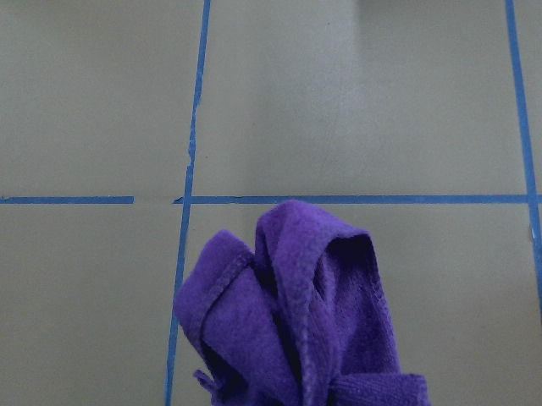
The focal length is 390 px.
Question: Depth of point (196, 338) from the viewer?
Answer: 5.3in

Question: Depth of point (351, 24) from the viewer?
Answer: 20.4in

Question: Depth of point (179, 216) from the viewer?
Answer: 19.4in

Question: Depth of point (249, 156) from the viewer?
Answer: 19.6in

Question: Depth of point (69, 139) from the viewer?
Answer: 21.3in

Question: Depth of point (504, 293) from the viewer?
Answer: 16.5in

